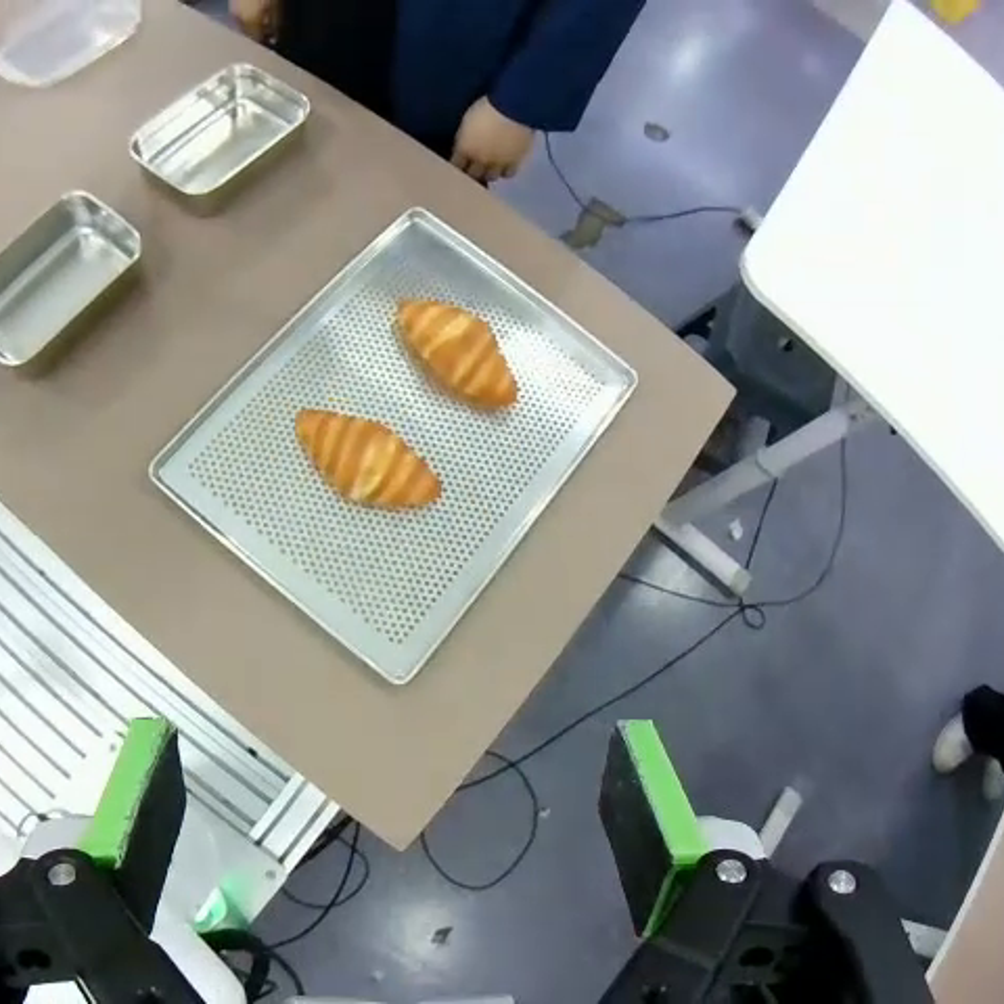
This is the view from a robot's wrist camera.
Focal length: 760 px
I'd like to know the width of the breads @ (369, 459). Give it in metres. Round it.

My estimate is 0.08 metres.

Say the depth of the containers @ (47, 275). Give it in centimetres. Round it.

Maybe 71 centimetres.

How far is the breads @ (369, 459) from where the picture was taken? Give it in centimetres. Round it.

The depth is 66 centimetres.

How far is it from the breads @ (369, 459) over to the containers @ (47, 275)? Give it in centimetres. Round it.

40 centimetres or so.

